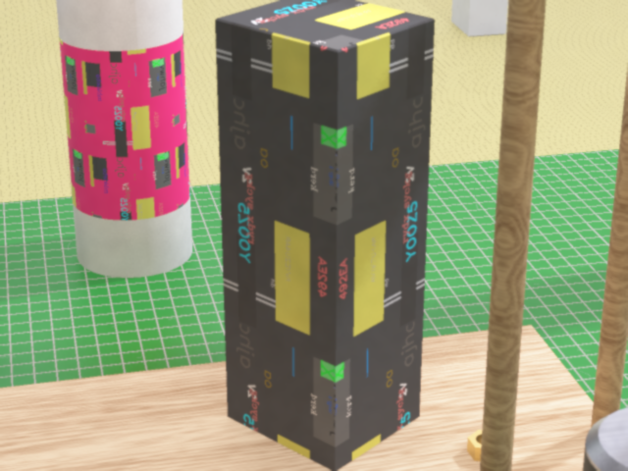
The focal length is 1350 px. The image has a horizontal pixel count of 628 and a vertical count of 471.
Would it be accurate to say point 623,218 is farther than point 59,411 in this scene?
No

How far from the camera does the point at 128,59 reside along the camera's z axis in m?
0.803

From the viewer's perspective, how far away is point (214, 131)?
295.3 centimetres

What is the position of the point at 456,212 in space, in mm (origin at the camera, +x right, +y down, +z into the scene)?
(101, -16, 956)

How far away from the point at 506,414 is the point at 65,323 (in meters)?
0.342

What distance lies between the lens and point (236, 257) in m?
0.663

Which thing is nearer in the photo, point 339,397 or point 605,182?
point 339,397

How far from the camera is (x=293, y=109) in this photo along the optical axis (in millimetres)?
603

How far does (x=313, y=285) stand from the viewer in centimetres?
63.1

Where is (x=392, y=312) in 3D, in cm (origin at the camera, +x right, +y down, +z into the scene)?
(3.8, 3.8, 66.2)

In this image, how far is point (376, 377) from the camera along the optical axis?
2.190ft

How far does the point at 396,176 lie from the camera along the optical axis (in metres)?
0.632

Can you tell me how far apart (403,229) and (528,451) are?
134mm

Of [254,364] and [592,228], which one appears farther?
[592,228]

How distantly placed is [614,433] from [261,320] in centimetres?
24.4

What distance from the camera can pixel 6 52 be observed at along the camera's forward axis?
3481mm

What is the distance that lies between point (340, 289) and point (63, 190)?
2095mm
